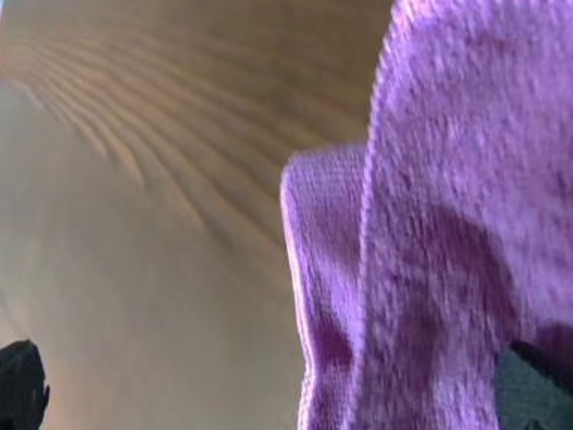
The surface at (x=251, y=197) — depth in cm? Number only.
21.7
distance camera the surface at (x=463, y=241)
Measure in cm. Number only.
12.9
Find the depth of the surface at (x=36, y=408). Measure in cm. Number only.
9.1
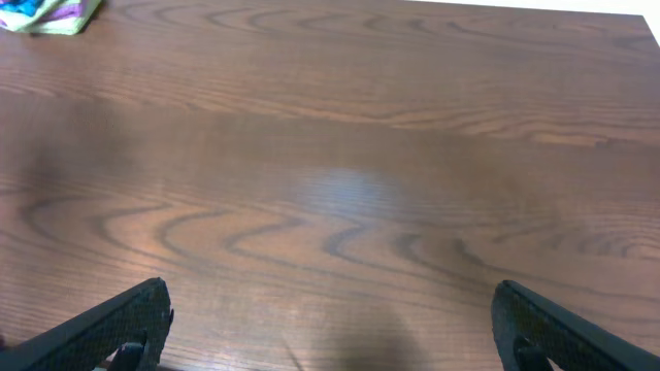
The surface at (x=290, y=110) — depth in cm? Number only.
56.3
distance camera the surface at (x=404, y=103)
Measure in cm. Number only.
56.7
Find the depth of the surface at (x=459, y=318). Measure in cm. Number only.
40.0
